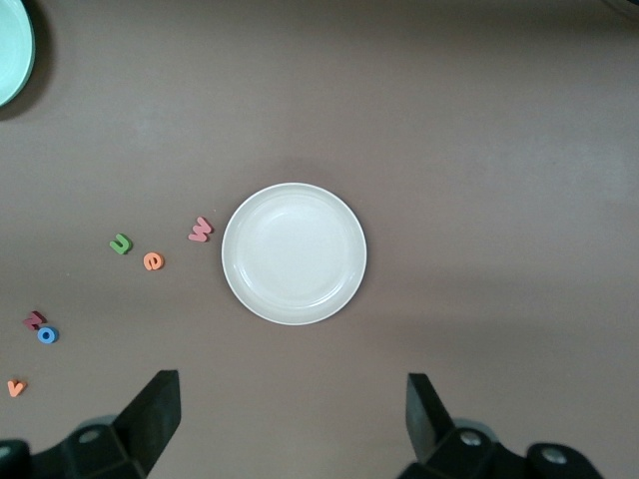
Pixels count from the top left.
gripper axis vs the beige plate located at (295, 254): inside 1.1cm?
no
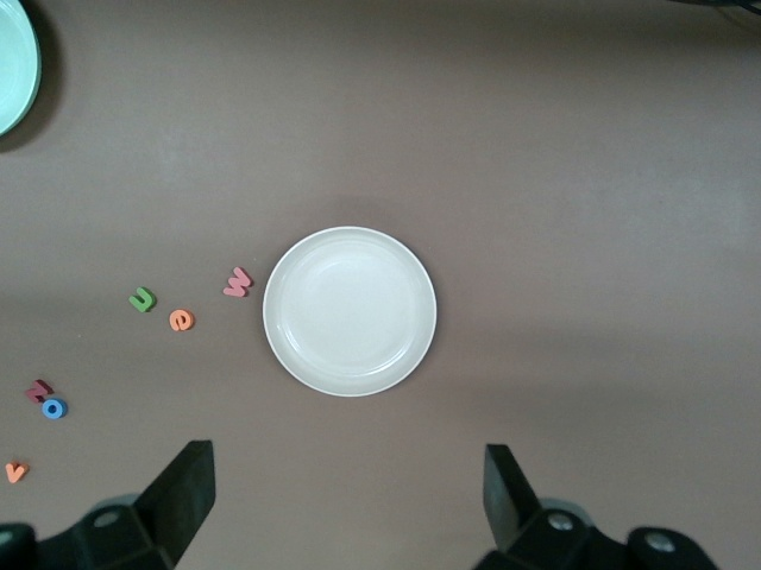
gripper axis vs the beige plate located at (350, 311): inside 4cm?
yes
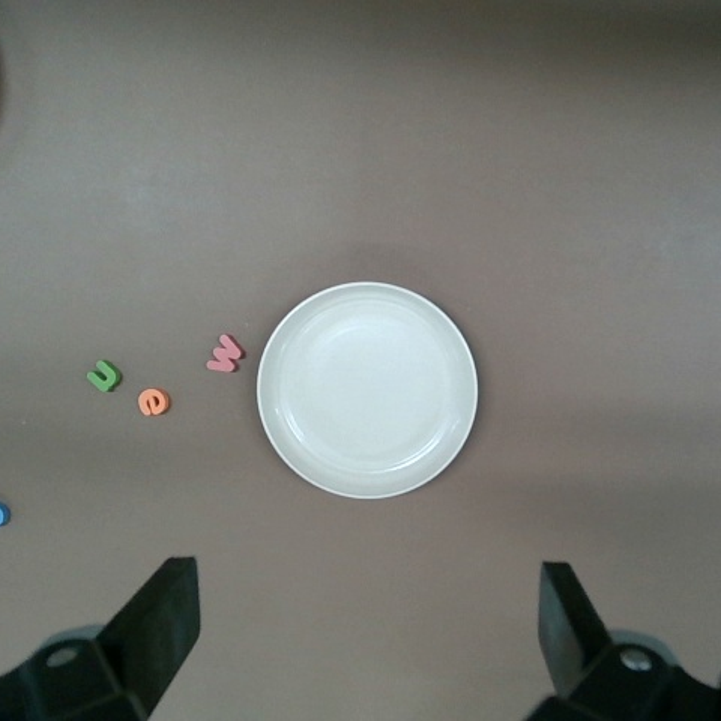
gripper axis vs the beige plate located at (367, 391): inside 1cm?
no
